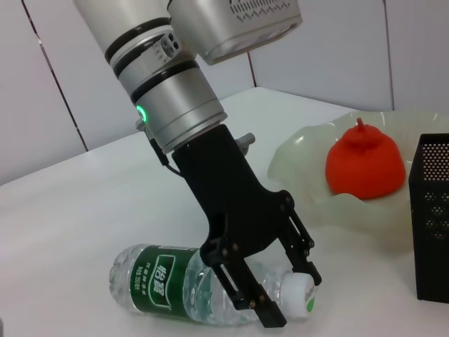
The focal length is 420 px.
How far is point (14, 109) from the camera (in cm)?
83.7
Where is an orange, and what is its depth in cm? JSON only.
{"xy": [365, 163], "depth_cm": 45.7}
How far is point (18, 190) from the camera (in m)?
0.78
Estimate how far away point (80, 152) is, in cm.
91.9
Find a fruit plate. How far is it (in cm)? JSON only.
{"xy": [298, 161], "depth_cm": 52.3}
